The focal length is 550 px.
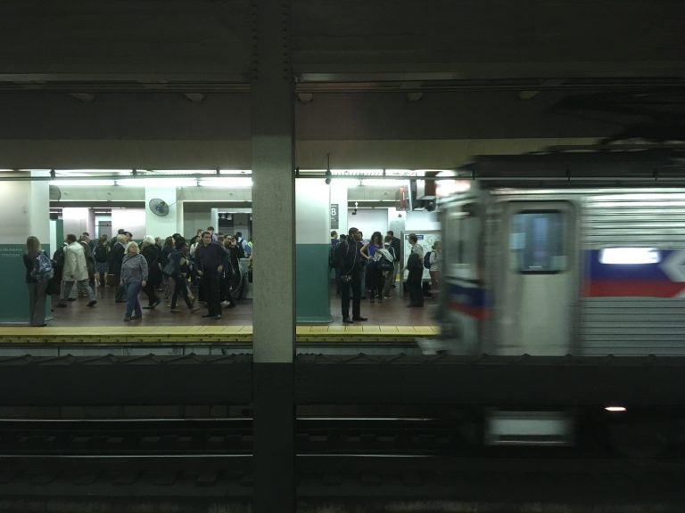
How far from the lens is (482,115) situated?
719 cm

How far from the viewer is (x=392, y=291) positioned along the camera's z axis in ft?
58.9

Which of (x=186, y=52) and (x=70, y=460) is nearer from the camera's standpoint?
(x=186, y=52)

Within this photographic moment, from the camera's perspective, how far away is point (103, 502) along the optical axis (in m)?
4.39

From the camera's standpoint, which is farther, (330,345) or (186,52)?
(330,345)

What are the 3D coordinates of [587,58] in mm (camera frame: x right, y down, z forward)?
(1491, -1209, 3322)

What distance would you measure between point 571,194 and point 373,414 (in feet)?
11.8

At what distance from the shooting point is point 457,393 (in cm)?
341

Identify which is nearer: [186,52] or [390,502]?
[186,52]

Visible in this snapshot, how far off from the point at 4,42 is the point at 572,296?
4760mm

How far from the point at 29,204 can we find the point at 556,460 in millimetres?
10901

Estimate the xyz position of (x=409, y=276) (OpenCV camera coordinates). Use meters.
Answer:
(1.66, 0.49, 13.41)

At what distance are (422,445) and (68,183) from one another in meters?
11.1

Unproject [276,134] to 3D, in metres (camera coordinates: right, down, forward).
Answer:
(-0.41, -0.75, 3.36)

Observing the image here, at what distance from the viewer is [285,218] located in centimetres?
339

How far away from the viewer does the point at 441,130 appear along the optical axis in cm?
739

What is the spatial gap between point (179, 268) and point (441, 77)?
9.99m

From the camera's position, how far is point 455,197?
5.77 meters

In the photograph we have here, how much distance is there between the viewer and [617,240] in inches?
195

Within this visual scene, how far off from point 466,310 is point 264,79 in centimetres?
310

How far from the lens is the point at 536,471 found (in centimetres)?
476

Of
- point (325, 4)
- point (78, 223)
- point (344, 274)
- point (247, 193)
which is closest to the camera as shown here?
point (325, 4)

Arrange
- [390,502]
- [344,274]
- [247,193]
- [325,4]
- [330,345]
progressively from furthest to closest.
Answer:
[247,193]
[344,274]
[330,345]
[390,502]
[325,4]
